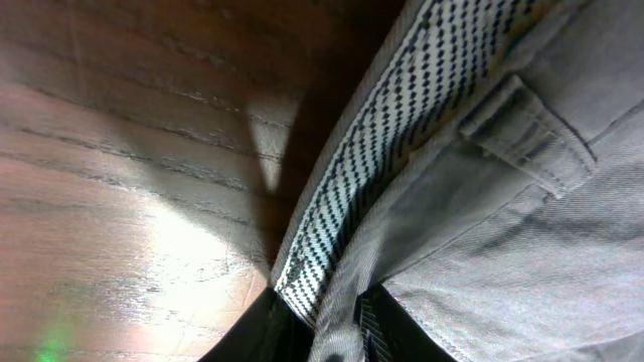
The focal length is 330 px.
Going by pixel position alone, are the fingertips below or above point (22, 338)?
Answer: above
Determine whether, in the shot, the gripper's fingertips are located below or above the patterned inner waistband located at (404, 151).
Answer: below
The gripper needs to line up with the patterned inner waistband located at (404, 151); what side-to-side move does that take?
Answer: right by 1.8 centimeters
